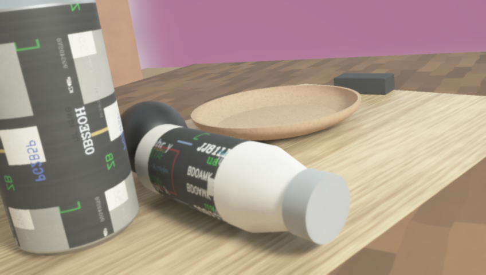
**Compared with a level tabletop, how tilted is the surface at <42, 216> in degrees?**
90 deg

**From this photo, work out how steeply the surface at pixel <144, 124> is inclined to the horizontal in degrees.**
51 deg

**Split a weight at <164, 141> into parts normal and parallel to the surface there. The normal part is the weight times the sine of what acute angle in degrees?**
58 deg

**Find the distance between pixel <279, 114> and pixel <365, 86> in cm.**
11 cm

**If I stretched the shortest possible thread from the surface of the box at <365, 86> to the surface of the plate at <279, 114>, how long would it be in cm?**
4 cm

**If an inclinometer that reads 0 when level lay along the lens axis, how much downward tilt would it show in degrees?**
17 deg

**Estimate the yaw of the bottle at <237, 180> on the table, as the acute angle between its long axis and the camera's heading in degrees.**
40 deg

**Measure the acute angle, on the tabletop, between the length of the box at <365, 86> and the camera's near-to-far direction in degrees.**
49 deg

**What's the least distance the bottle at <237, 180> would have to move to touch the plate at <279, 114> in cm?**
5 cm

